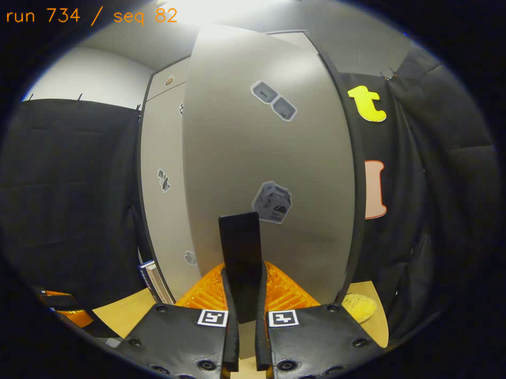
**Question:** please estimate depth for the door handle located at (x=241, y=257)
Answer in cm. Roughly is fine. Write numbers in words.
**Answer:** eleven centimetres

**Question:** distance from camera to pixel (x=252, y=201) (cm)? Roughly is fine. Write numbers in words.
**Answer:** fifteen centimetres

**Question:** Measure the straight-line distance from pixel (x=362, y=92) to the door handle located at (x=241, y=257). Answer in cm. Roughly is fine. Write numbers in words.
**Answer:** one hundred eight centimetres

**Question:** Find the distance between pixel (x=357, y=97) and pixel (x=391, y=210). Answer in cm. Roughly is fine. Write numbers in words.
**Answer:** seventy-one centimetres

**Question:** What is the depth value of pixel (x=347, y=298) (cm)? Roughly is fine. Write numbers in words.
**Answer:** forty-seven centimetres

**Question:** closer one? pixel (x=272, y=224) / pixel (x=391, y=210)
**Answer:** pixel (x=272, y=224)

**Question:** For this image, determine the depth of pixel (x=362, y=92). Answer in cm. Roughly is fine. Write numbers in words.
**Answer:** sixty-six centimetres

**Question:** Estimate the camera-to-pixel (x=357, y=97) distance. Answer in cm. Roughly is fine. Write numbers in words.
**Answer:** sixty-seven centimetres

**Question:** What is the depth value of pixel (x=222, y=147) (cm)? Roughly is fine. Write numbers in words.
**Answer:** fourteen centimetres

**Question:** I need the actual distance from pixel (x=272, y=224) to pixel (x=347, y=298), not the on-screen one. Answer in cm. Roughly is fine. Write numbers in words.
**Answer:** sixty-seven centimetres

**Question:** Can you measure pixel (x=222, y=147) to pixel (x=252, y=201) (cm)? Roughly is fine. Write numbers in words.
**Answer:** six centimetres

